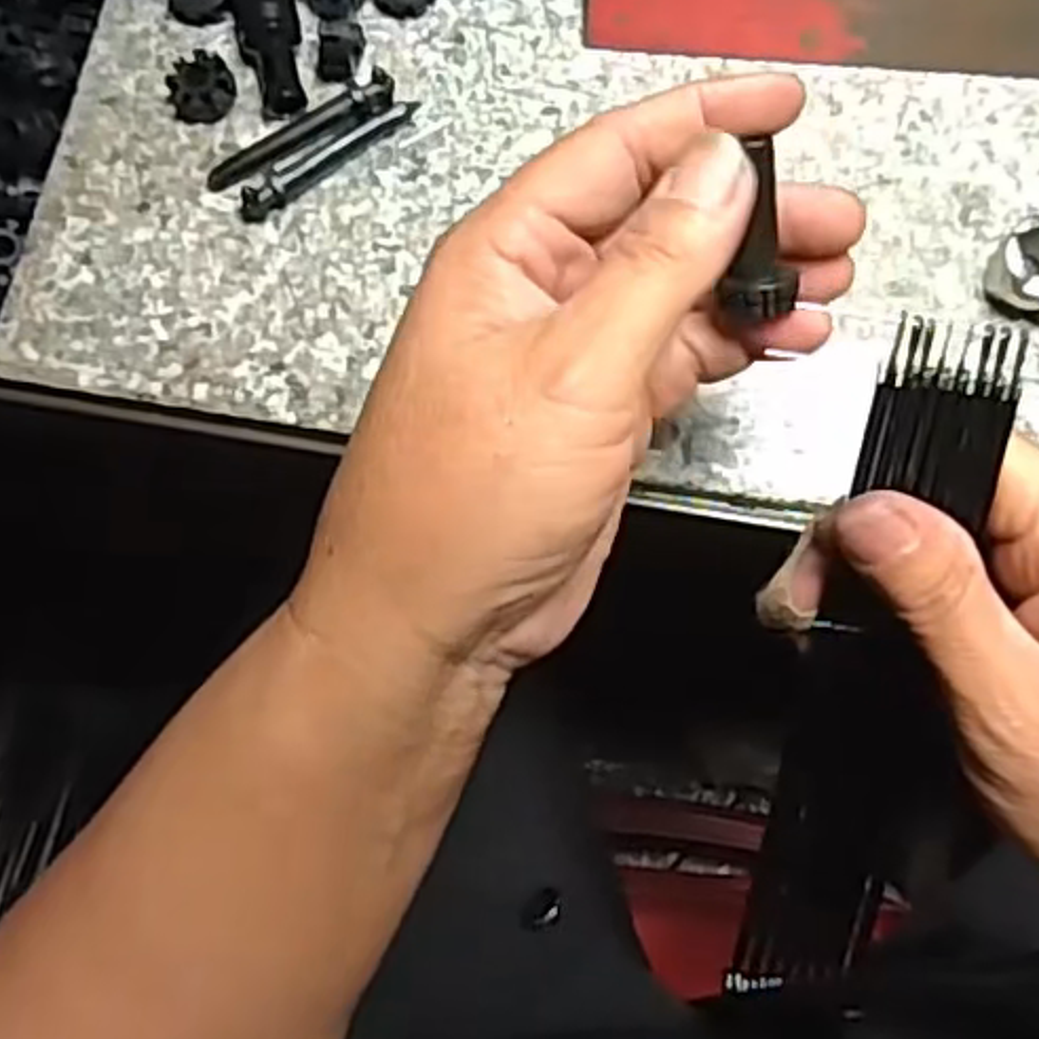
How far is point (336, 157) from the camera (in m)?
0.352
